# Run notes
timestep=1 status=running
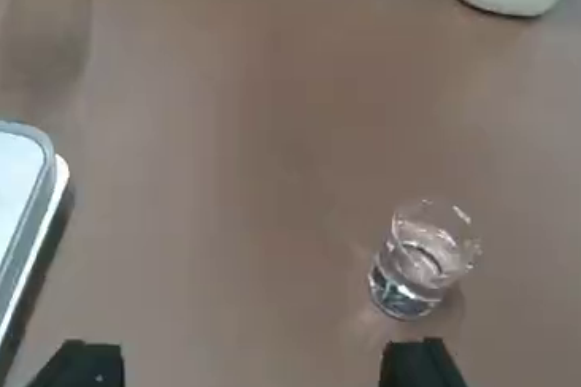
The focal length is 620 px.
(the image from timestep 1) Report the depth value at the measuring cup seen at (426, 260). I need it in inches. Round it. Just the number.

13

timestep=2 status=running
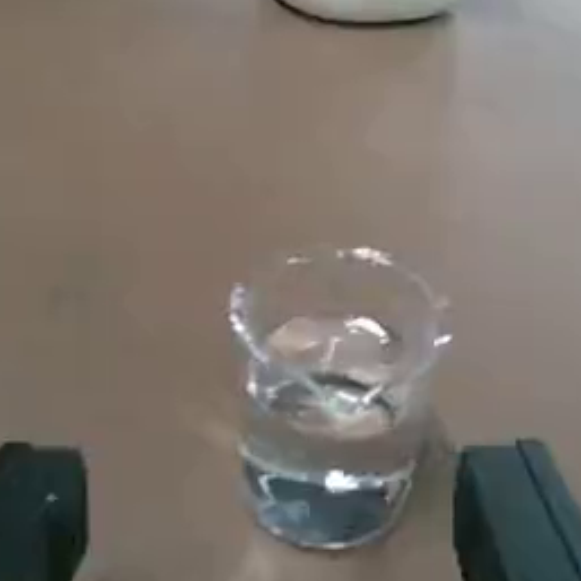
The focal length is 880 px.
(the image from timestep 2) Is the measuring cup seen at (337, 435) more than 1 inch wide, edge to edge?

Yes.

